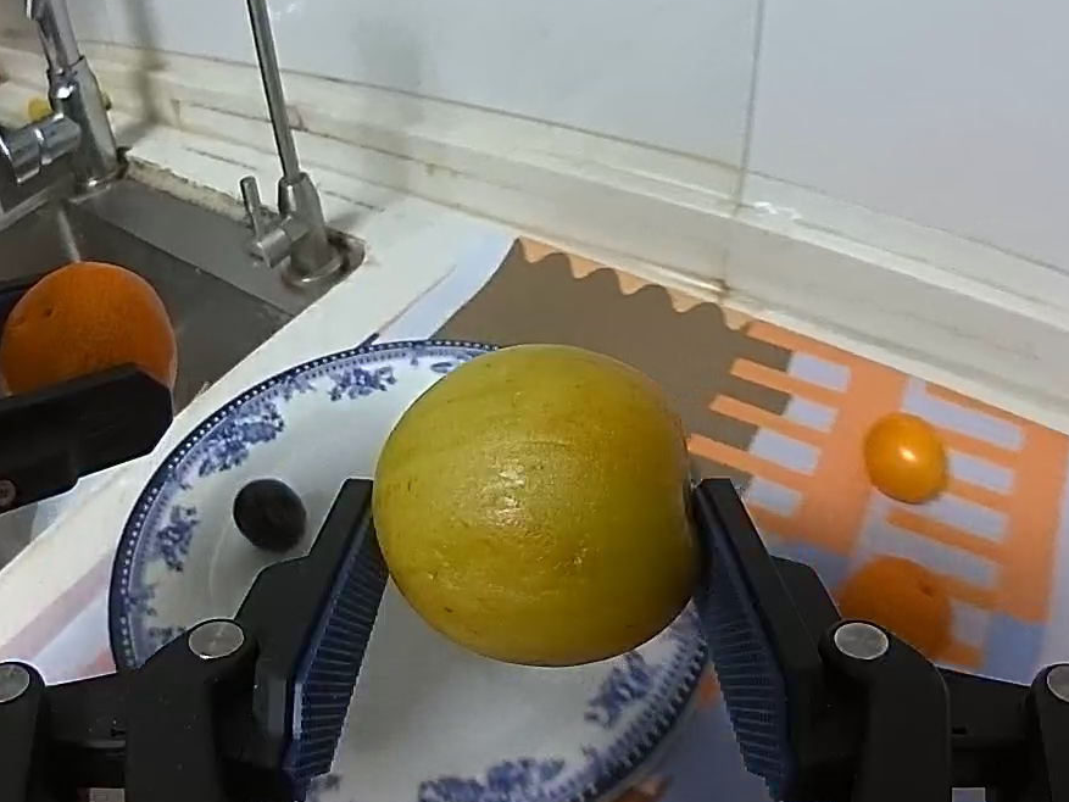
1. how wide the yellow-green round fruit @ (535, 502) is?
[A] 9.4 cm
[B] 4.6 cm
B
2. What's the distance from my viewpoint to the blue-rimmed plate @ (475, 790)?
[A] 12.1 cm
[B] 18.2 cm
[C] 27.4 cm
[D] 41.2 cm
B
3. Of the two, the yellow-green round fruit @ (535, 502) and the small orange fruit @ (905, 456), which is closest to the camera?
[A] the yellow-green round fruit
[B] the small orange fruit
A
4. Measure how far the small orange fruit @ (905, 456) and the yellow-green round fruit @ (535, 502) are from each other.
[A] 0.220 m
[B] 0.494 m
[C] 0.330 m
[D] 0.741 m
A
